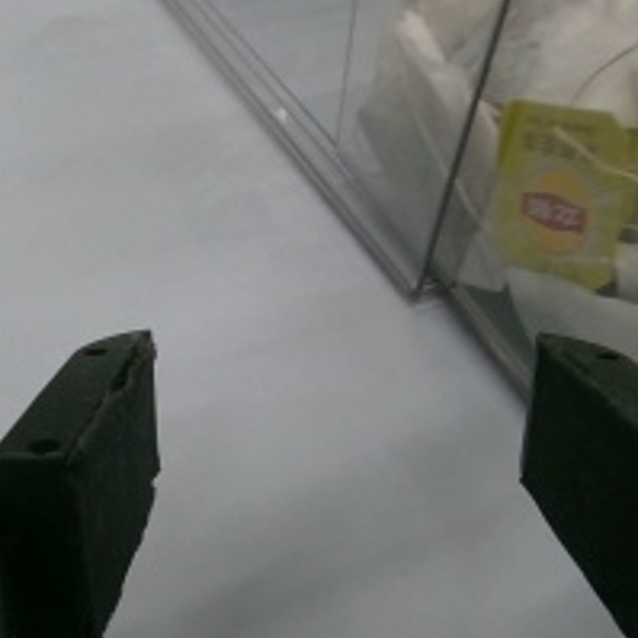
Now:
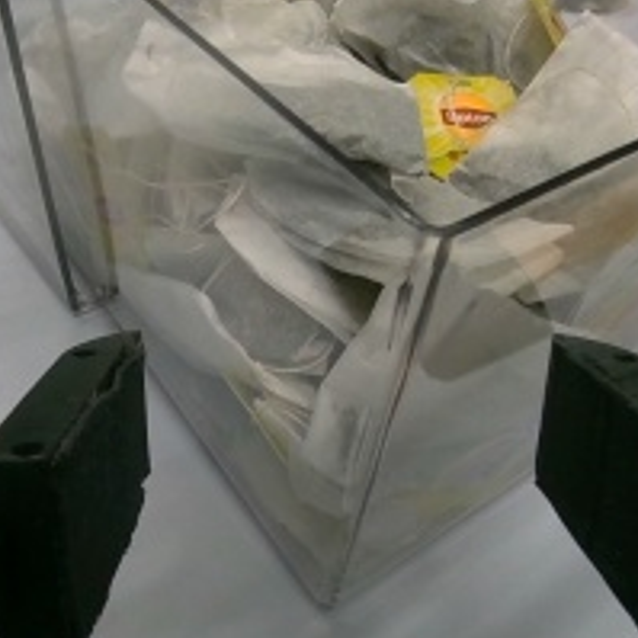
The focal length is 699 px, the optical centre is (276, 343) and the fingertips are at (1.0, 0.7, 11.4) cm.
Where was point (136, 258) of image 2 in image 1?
[588, 273]
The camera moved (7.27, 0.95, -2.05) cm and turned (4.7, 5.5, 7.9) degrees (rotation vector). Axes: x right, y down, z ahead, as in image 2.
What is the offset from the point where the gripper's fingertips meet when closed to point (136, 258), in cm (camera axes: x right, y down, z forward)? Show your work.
In image 1: (588, 273)
Lens distortion: small
With the camera's turn undone = (588, 273) rotated by (-4.7, -5.5, -7.9) degrees = (501, 296)
Disparity in x = 501 − 136 = 365 px
Pixels from centre = 501 − 276 = 225 px
Depth = (focal length × move right − pixels from centre × move ahead) / disparity = (699 × 7.27 − 225 × (-2.05)) / 365 = (5081.73 − (-461.25)) / 365 = 5542.98 / 365 = 15.2 cm
Right of the camera = (x − centre x) × depth / focal length = (136 − 276) × 15.2 / 699 = -3.0 cm
Down from the camera = (y − centre y) × depth / focal length = (258 − 343) × 15.2 / 699 = -1.8 cm
From the fingertips = (right, down, depth) − fingertips = (-3.0, -1.8, 15.2) − (1.0, 0.7, 11.4) = (-4.0, -2.5, 3.8) cm
Between the fingers? no
